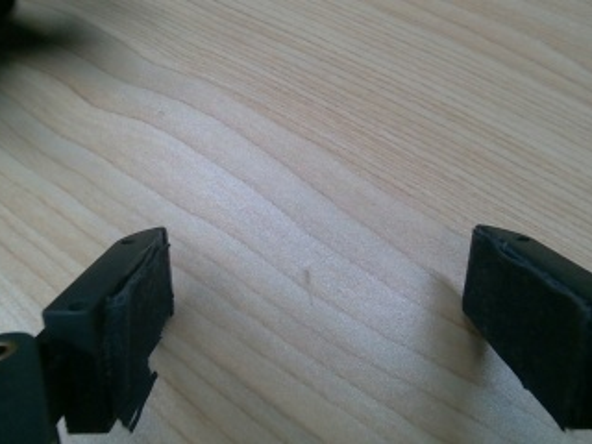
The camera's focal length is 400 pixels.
Q: Any idea how far the light wooden table at 308,139 is from the spot at pixel 169,191? A rough figure will do.
A: Around 47 millimetres.
Q: What distance separates the light wooden table at 308,139 from the camera? A rough figure will do.
A: Around 131 millimetres.
Q: Depth-wise, the spot at pixel 100,185 or the spot at pixel 394,359: which comes first?
A: The spot at pixel 394,359.
Q: Please compute the straight-line distance between the spot at pixel 100,185 and the spot at pixel 41,108. A rough figure will do.
A: Around 43 millimetres.
Q: Distance of the spot at pixel 169,191 from the lens? A rough figure will do.
A: Around 119 millimetres.
Q: How far is the spot at pixel 563,185 from where the picture was taken? A rough figure will do.
A: Around 125 millimetres.
